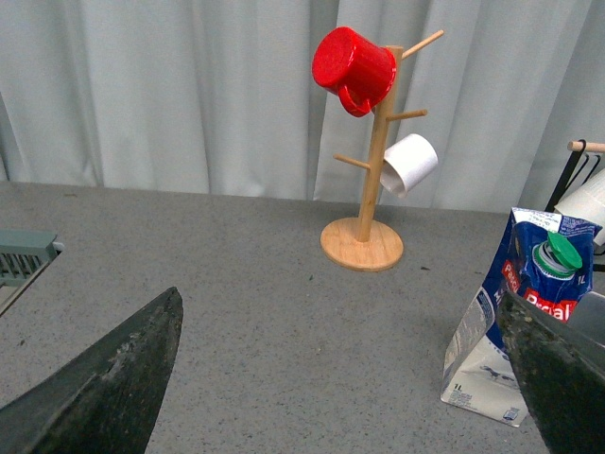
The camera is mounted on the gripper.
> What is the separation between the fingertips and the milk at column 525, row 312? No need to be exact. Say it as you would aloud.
four centimetres
